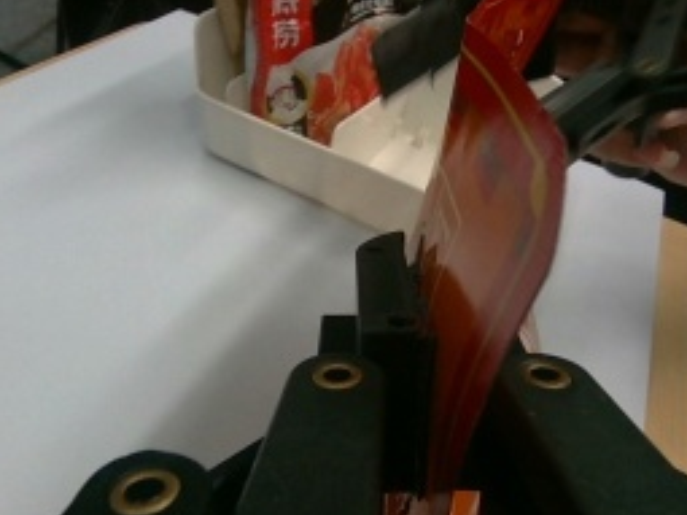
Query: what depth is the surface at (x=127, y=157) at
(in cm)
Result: 41.0 centimeters or so.
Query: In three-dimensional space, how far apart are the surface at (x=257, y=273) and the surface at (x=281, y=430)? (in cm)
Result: 28.9 centimeters or so.
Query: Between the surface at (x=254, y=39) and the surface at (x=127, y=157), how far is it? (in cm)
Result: About 12.4 centimeters.
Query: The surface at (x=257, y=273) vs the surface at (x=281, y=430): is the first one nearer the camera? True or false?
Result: false
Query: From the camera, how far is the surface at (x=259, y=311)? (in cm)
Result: Depth: 32.7 centimeters.
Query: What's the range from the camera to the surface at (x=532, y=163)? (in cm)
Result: Depth: 6.4 centimeters.
